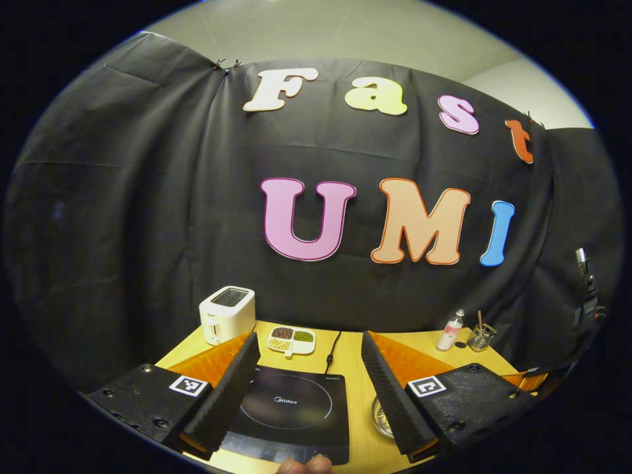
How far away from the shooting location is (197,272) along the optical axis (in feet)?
2.34

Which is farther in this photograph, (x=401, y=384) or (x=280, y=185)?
(x=280, y=185)

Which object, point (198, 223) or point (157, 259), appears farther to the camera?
point (198, 223)

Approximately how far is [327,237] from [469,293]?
2.083 feet

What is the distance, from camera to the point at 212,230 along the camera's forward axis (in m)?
0.69

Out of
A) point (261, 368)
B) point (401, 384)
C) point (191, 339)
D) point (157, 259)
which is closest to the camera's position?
point (401, 384)

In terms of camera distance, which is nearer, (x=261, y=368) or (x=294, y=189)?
(x=261, y=368)

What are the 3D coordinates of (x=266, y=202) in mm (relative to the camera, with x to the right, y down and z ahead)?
(-157, -127, 656)

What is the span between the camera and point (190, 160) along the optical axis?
2.132 feet

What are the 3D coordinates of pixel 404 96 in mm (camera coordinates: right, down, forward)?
(325, -584, 554)

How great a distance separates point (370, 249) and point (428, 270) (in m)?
0.23

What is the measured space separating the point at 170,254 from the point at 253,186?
41.0 cm

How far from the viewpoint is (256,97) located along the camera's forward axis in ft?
2.05

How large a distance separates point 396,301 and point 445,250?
0.870 feet

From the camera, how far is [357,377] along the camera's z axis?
0.46 metres

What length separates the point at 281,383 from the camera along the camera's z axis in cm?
37.1

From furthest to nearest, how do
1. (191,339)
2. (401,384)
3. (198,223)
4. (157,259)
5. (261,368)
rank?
(198,223), (157,259), (191,339), (261,368), (401,384)

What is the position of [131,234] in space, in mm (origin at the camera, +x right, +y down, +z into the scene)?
(-577, -15, 472)

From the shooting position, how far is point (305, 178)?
2.089 feet

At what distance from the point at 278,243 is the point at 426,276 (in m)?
0.52

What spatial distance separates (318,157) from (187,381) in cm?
67.2

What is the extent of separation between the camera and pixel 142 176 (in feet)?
1.57

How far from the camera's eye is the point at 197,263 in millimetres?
711
